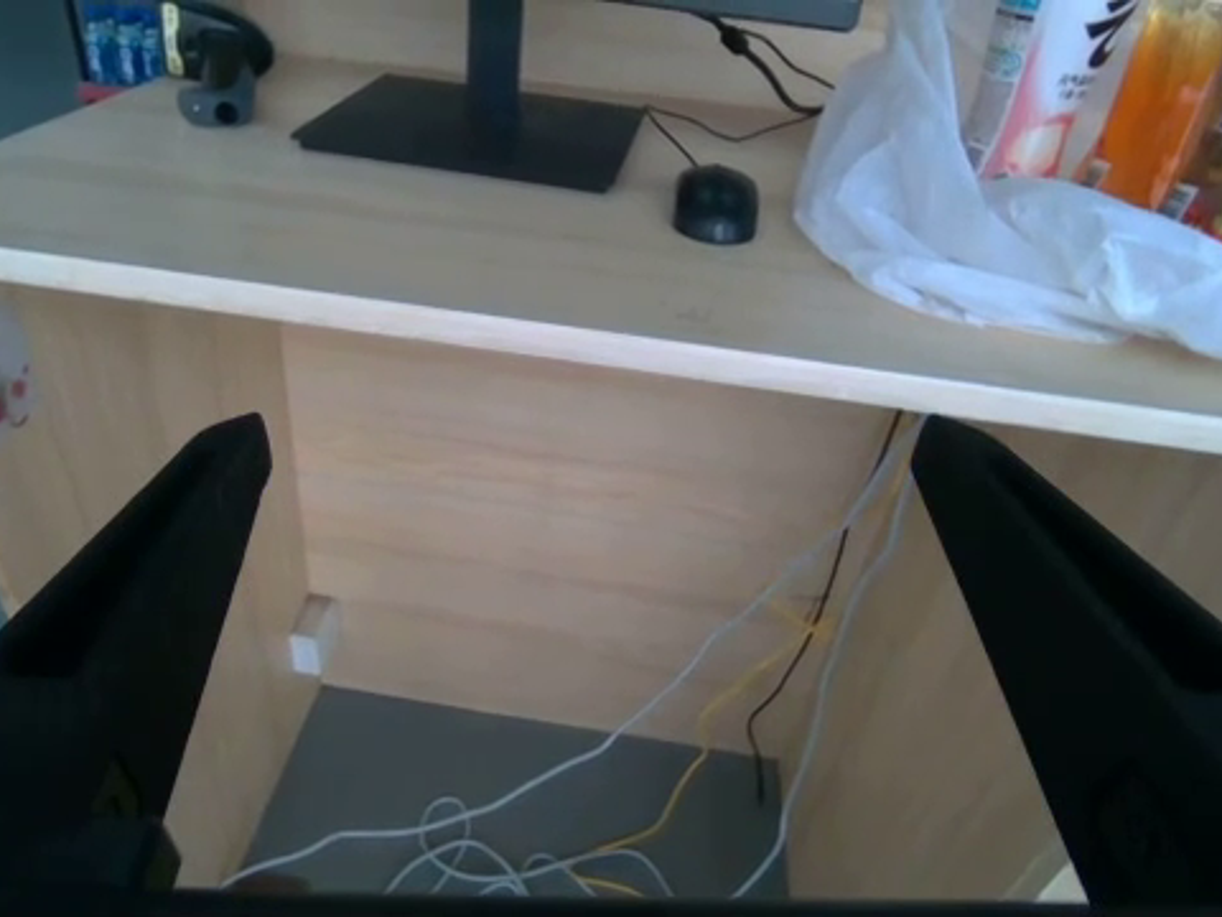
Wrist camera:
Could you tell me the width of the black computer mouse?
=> 50 mm
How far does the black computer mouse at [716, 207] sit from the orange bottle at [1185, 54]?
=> 275 mm
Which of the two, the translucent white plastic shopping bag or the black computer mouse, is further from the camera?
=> the black computer mouse
